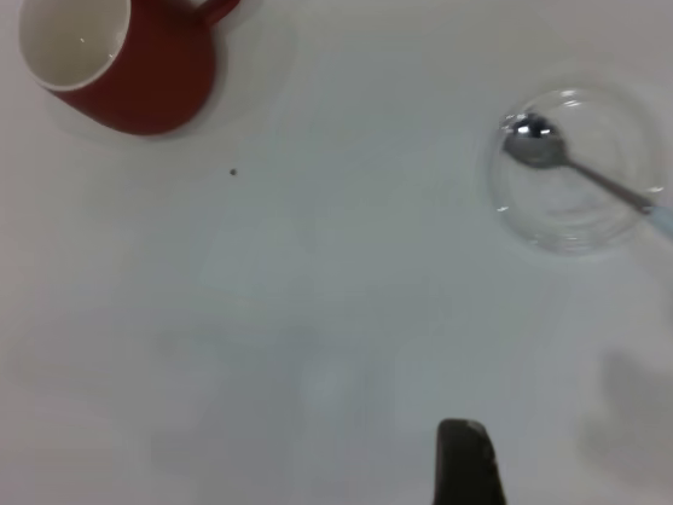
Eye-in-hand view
The estimated depth of the spot at pixel (27, 447) from the camera is 19 inches.
Measured from the camera, the spot at pixel (139, 407) is 18 inches away.
The picture puts the spot at pixel (609, 364) at a depth of 14 inches.
The camera is separated from the spot at pixel (203, 238) by 18 inches.
A straight line from the spot at pixel (203, 238) to the spot at pixel (357, 109) would be 5 inches long.
The z-distance from the camera to the spot at pixel (169, 178) is 19 inches.
From the viewpoint of this photo, the spot at pixel (357, 109) is 17 inches away.
From the look of it, the spot at pixel (359, 373) is 16 inches from the camera.
